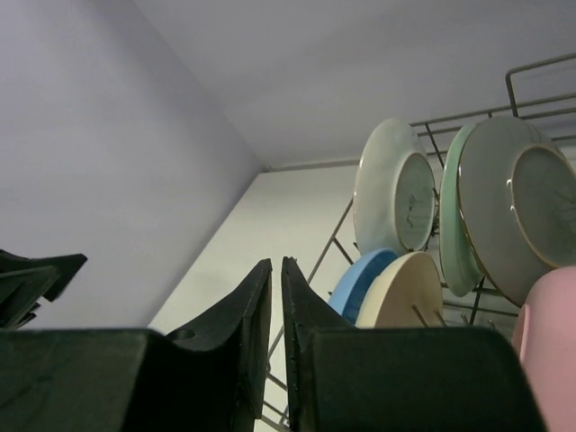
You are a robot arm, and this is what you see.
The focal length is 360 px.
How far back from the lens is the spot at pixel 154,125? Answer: Maybe 869 mm.
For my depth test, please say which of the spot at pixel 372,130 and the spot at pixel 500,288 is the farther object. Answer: The spot at pixel 372,130 is the farther one.
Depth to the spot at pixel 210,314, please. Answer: The depth is 86 mm.
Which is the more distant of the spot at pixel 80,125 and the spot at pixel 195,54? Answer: The spot at pixel 195,54 is the farther one.
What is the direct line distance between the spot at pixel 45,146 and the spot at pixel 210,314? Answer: Around 815 mm.
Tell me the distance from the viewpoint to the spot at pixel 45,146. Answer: Close to 720 mm.
